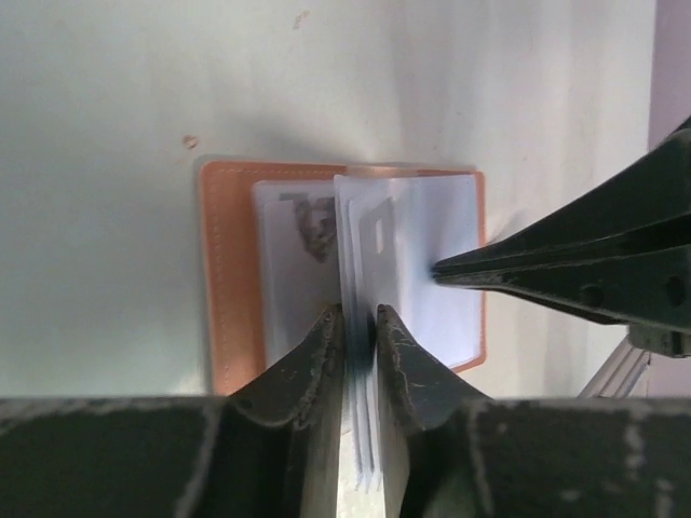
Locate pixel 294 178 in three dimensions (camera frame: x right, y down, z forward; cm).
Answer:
(-1.7, -2.7, 15.8)

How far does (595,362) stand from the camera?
43.5 cm

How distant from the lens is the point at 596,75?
0.36 meters

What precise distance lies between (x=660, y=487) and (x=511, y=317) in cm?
27.9

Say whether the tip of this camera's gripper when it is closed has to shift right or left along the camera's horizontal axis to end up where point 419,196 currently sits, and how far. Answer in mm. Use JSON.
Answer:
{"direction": "right", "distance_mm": 27}

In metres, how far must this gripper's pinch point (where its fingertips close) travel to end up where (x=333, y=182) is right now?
0.05

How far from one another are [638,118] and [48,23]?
51.5 centimetres

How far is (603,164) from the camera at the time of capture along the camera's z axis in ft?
1.28

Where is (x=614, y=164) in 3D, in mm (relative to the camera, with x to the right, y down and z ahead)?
(248, -87, 414)

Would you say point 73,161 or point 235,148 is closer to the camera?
point 73,161

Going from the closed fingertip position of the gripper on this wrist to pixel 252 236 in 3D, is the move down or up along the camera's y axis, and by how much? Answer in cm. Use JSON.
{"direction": "up", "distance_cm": 2.5}

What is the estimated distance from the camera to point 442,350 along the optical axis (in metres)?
0.23

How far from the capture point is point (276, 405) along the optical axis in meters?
0.07

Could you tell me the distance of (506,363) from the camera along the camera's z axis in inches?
11.61

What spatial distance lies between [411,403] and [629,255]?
0.10 metres

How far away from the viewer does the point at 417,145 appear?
8.08 inches

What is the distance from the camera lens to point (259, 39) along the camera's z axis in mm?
145

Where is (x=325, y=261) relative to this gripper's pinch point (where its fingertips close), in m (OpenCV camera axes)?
(-0.012, -0.017, 0.009)

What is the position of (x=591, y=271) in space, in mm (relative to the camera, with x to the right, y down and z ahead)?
(79, 4, 145)

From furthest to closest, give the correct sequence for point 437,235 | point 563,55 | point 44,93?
point 563,55
point 437,235
point 44,93

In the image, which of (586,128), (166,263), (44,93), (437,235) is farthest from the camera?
(586,128)

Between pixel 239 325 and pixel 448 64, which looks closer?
pixel 239 325

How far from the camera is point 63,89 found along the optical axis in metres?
0.11

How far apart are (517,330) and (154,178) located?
0.25 meters

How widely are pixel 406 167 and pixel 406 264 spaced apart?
42mm

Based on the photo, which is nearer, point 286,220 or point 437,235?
point 286,220

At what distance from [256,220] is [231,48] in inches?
2.03
